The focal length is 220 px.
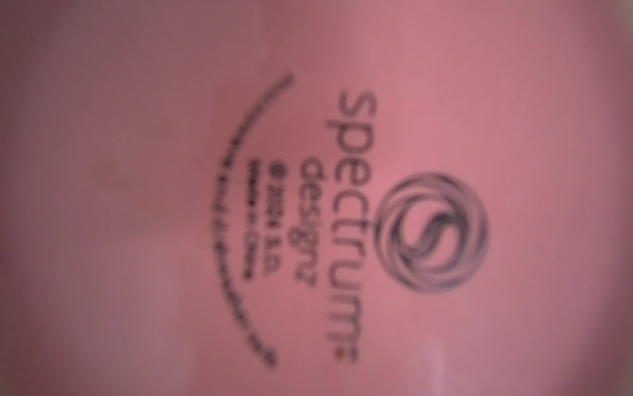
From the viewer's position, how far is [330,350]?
0.254 feet

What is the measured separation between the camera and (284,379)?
7.6cm
